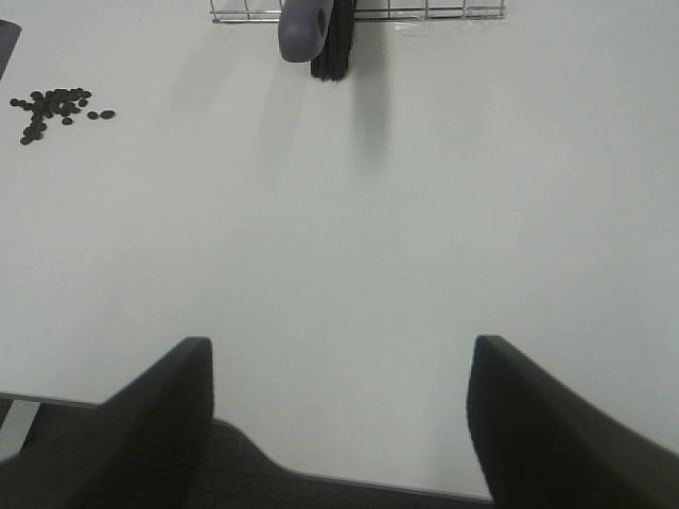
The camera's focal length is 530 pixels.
the brush handle located at (x=305, y=18) z distance from camera: 33.6 cm
sideways and up-down gripper shift to the brush handle located at (x=305, y=18): Left: 1.7 cm / up: 8.0 cm
